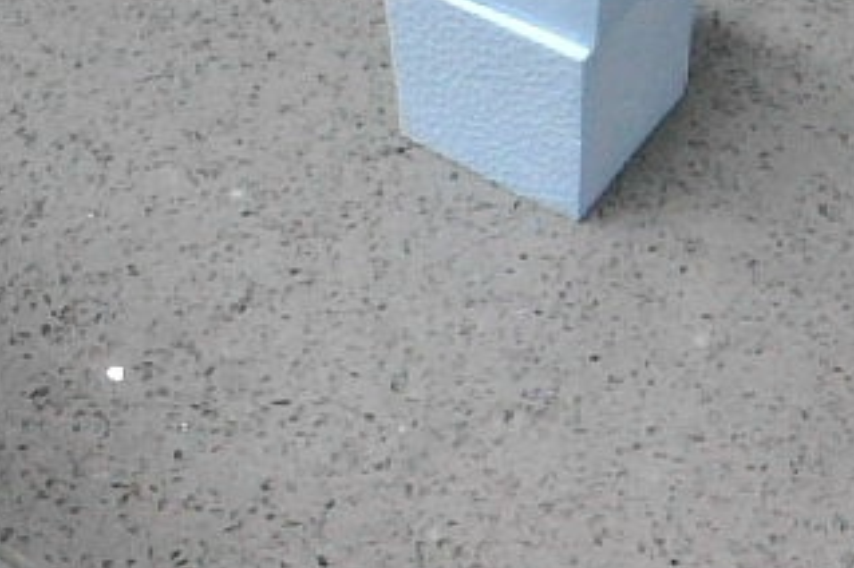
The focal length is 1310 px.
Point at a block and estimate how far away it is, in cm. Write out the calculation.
Pixel: (531, 108)
Opposite edges: (399, 101), (686, 71)
Size in the image = √((686 − 399)² + (101 − 71)²) = 289 px
Physical size ≈ 8.1 cm
Distance = focal length × physical size ÷ size in the image = 1310 × 8.1 ÷ 289 = 36.7 cm
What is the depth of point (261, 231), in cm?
35.5
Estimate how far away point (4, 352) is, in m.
0.33
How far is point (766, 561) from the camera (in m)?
0.31
